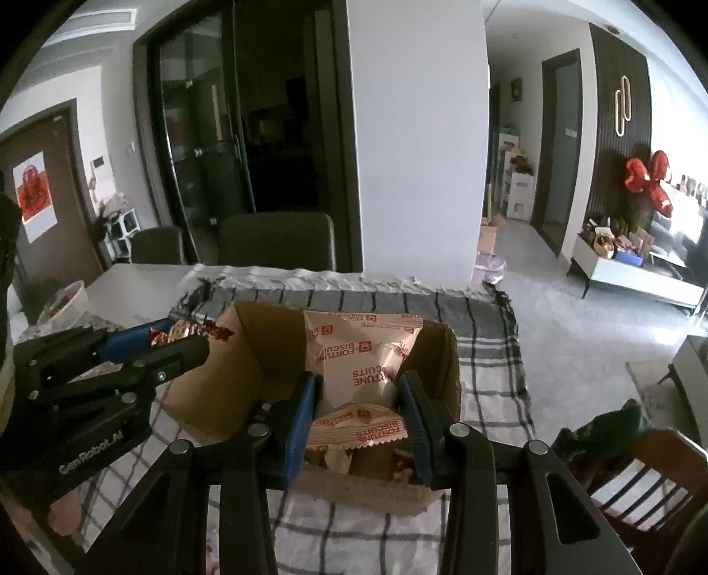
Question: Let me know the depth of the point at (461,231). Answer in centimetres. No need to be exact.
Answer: Looks like 125 centimetres.

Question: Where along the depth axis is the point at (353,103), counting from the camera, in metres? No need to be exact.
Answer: Depth: 0.97 metres.

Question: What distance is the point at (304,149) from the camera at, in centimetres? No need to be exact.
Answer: It's 133 centimetres away.

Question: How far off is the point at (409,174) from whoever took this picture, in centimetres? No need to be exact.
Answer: I'd estimate 113 centimetres.

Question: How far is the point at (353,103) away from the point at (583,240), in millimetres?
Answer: 1920 millimetres or so.

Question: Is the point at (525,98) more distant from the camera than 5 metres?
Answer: No.

